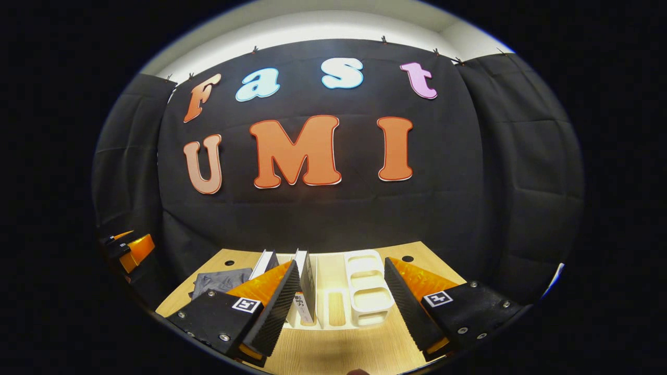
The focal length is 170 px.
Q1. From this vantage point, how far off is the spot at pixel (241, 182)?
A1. about 66.5 centimeters

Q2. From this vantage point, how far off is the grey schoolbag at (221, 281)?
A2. about 46.6 centimeters

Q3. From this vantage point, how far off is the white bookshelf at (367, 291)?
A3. about 34.0 centimeters

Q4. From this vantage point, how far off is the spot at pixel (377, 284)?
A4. about 35.7 centimeters

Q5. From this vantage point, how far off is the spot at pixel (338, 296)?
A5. about 47.9 centimeters

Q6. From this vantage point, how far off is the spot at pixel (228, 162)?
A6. about 63.3 centimeters

